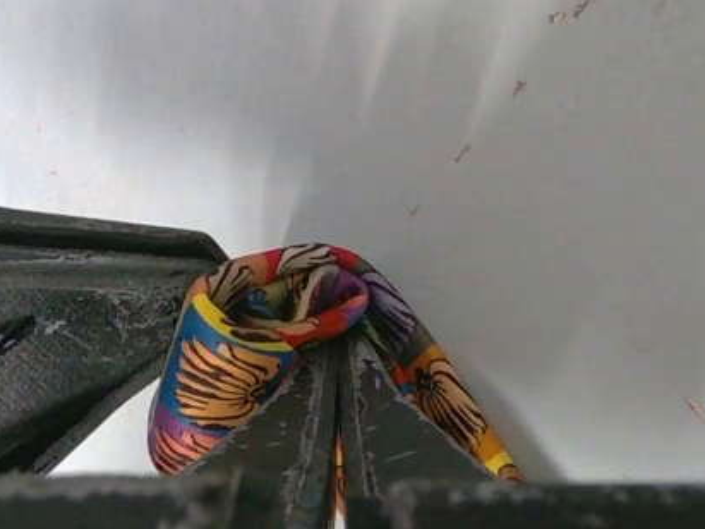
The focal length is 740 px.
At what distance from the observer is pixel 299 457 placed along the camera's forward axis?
8.6 cm

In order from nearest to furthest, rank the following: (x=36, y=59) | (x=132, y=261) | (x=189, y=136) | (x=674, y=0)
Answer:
(x=674, y=0)
(x=132, y=261)
(x=189, y=136)
(x=36, y=59)

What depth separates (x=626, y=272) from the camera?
120 mm

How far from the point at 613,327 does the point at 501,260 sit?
0.02m

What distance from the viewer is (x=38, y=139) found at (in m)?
0.21

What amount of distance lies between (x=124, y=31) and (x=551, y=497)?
0.18 metres

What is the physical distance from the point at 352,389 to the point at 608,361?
4.5cm

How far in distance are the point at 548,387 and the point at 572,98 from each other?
0.05 m

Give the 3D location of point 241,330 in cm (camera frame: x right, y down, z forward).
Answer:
(-1.9, 1.1, 12.3)

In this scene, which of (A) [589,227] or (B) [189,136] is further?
(B) [189,136]

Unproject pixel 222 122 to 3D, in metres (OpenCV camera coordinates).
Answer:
(-0.030, -0.032, 0.168)

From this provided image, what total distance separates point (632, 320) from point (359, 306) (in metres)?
0.05

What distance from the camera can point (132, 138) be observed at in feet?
0.62

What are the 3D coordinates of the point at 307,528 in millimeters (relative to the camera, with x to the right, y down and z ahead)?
(-4, 23, 64)

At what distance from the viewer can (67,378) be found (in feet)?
0.44

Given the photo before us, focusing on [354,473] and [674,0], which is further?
[674,0]

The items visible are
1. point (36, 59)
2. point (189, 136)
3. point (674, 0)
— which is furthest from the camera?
point (36, 59)

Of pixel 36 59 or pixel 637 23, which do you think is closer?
pixel 637 23

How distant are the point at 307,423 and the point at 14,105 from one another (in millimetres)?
170

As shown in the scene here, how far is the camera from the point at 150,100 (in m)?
0.18

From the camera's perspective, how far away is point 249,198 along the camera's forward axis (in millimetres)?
167

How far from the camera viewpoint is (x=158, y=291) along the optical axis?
0.432ft

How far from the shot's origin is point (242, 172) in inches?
6.58
